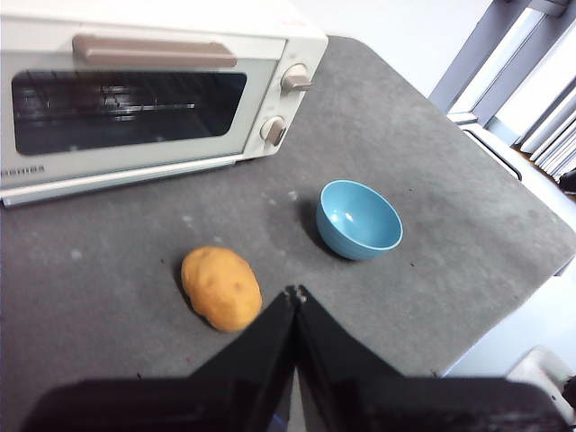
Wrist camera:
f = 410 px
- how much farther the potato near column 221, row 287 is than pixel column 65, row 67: 6 cm
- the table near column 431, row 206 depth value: 72 cm
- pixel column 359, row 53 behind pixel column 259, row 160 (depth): 51 cm
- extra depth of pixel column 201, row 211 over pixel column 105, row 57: 20 cm
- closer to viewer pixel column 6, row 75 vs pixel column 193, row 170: pixel column 6, row 75
